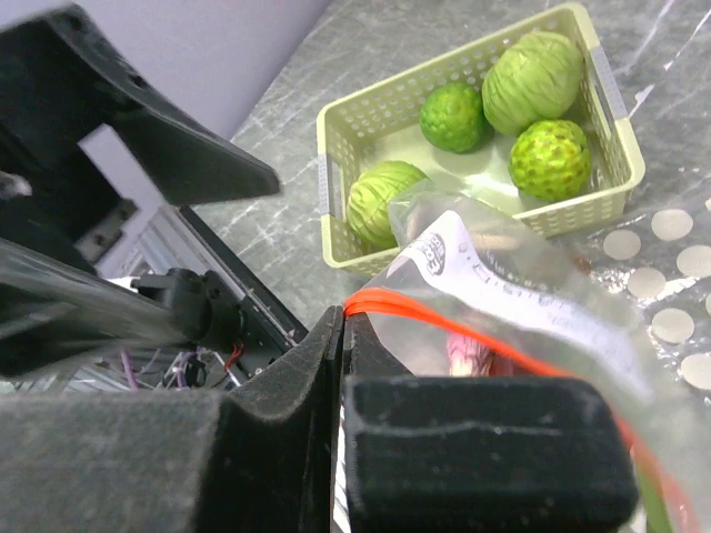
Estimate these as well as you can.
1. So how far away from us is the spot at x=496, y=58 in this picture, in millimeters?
459 mm
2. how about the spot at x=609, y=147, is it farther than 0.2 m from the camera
Yes
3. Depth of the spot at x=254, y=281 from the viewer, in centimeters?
60 cm
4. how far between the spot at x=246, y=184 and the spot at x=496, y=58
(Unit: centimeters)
36 cm
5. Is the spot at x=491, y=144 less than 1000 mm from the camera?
Yes
